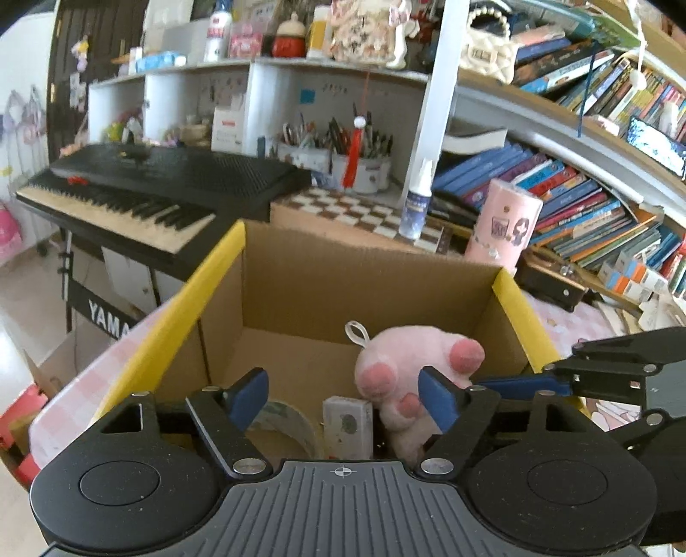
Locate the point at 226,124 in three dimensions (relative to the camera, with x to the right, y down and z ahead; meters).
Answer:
(-0.293, -0.424, 0.674)

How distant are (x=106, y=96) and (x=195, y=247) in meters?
1.01

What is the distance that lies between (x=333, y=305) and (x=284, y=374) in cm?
7.6

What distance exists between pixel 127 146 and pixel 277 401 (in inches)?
36.42

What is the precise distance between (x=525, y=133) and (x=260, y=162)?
53.0 cm

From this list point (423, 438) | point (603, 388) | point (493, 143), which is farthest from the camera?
point (493, 143)

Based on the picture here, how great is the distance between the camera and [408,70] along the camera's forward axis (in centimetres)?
46.7

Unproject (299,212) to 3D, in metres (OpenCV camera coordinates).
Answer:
(-0.069, -0.126, 0.474)

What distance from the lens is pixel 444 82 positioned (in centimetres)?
41.5

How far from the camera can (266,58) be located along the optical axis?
52.6cm

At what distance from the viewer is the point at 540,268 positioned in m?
0.45

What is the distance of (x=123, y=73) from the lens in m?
0.68

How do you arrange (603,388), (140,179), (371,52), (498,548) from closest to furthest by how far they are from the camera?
(498,548), (603,388), (371,52), (140,179)

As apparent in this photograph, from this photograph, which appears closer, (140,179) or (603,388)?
(603,388)

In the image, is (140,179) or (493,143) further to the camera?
(140,179)

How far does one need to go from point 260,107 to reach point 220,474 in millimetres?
767

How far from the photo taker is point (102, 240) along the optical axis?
1.421 feet

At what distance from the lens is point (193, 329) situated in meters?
0.18

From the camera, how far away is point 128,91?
0.82 meters

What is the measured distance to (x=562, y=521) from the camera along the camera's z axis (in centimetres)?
3.6

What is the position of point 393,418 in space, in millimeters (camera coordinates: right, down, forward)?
(30, 76, 185)

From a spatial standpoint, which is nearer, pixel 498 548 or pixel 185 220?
pixel 498 548

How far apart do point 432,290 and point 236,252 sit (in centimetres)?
16.5
